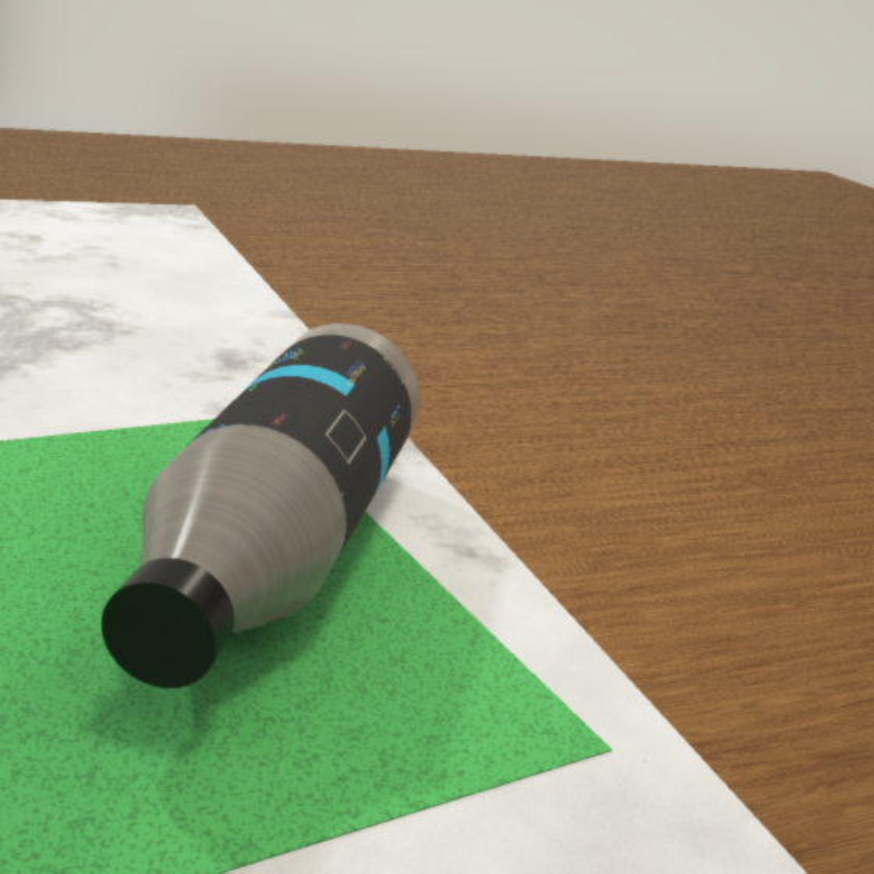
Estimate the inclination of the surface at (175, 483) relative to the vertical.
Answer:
46°
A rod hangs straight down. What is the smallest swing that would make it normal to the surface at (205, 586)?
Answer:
35°
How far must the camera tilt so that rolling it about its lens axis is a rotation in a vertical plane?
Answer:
23°
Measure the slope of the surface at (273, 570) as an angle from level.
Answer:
76°
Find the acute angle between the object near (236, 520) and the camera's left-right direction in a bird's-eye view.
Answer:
79°
